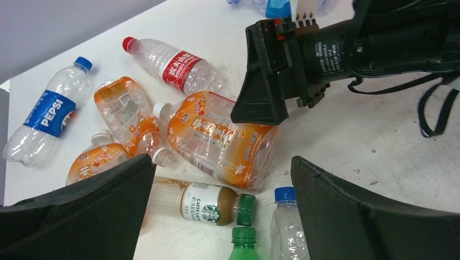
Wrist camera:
which way does the blue cap @ (285,193) need to move to get to the blue label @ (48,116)? left or right?

Left

The blue label is the goal; which way does the blue cap @ (285,193) move relative to the camera: farther or closer?

Farther

Answer farther or closer: relative to the camera, which way must the blue cap @ (285,193) move to reach the bottle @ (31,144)?

Farther

Does the bottle have to shift right or left so it's in the horizontal middle of the photo?

Right

With respect to the image's vertical axis, is the blue cap @ (285,193) displaced down or up from the bottle?

Down

Which direction in the image, down or up, should the blue label be moved toward the blue cap @ (285,193)?

Down

